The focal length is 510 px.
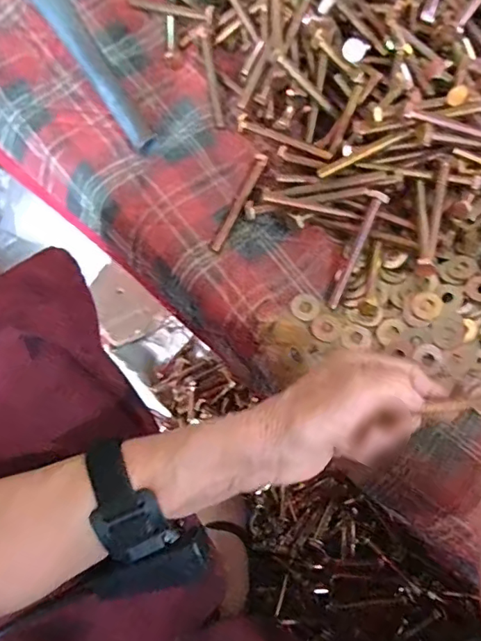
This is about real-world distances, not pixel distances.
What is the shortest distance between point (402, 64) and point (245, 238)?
0.214 metres

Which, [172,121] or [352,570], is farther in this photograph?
[352,570]

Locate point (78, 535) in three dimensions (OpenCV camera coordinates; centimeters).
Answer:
(-8.8, 11.8, 27.4)

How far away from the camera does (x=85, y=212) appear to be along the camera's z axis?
50.3cm

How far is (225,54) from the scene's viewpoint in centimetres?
55.0

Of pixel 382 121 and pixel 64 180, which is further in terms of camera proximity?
pixel 64 180

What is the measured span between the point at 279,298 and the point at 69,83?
0.985ft

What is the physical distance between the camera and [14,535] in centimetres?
25.9

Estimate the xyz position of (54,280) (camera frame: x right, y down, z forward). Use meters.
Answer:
(-0.138, -0.027, 0.403)

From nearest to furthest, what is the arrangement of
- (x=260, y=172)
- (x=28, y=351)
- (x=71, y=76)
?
1. (x=28, y=351)
2. (x=260, y=172)
3. (x=71, y=76)

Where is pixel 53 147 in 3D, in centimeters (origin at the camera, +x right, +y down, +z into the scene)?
(-16.8, -15.4, 50.5)

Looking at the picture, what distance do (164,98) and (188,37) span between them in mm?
73

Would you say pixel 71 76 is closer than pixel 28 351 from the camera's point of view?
No

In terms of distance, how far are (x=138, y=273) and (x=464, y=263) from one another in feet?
0.968

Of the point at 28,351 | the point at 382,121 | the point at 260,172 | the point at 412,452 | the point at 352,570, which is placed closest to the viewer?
the point at 28,351

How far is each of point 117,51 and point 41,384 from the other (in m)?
0.370

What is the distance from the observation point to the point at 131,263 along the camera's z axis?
0.497m

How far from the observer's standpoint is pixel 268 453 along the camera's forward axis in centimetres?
27.4

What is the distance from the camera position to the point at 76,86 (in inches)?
20.91

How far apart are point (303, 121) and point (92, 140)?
0.198m

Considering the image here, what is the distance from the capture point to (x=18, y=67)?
0.537 m

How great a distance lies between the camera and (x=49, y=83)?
53.2 centimetres

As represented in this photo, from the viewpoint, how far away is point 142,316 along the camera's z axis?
85.7 centimetres
